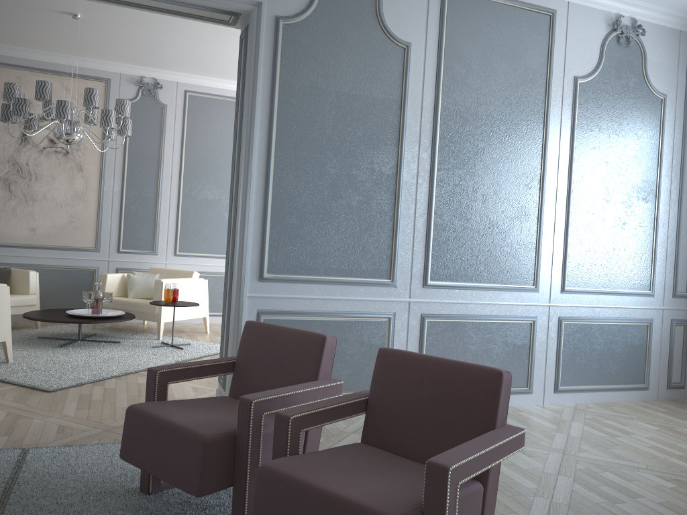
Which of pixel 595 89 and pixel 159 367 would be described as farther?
pixel 595 89

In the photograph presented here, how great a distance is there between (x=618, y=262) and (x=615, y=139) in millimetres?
843

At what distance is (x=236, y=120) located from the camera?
3.40m

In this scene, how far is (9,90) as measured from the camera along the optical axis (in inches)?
180

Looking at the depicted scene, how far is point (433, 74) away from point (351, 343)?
1671mm

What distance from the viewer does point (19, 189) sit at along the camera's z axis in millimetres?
6032

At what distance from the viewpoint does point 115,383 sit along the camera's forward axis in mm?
3777

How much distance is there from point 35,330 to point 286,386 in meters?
4.20

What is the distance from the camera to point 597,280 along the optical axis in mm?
4043

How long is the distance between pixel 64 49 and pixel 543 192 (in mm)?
4854

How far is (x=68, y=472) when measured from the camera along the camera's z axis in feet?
7.57

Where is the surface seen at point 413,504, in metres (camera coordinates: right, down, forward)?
(0.16, 0.61, 1.40)

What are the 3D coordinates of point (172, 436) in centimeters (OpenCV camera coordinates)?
(-54, 60, 187)

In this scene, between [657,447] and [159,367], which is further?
[657,447]

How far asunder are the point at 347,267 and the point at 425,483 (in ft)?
6.76

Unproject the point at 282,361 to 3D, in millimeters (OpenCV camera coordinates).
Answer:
(-233, 436, 2261)

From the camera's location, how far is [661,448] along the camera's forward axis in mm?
3122

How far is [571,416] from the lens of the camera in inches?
144

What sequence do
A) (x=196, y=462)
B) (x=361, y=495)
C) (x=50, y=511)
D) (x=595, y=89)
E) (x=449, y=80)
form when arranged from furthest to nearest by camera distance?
(x=595, y=89)
(x=449, y=80)
(x=50, y=511)
(x=196, y=462)
(x=361, y=495)

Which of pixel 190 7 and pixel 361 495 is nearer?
pixel 361 495

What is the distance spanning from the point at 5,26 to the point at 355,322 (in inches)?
172

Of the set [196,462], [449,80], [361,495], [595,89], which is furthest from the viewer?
[595,89]

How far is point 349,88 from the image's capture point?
11.1 feet
